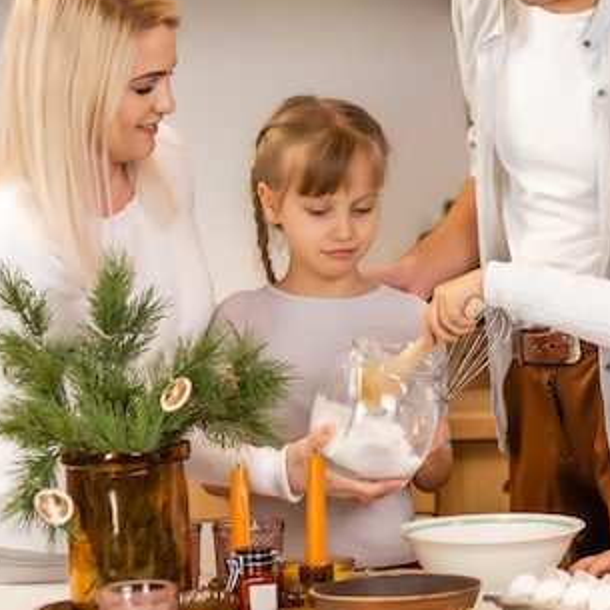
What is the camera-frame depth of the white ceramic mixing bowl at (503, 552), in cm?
279.1
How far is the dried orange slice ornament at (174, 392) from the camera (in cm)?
274.8
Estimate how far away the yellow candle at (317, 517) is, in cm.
281.0
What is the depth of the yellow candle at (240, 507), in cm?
279.4
